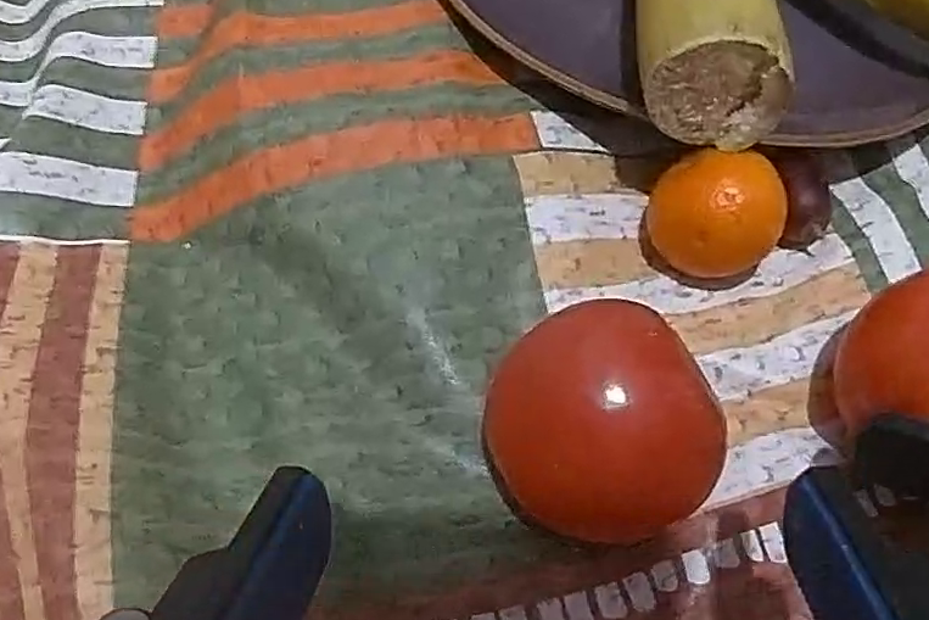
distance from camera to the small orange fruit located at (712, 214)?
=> Around 17 cm
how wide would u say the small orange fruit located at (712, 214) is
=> Around 3 cm
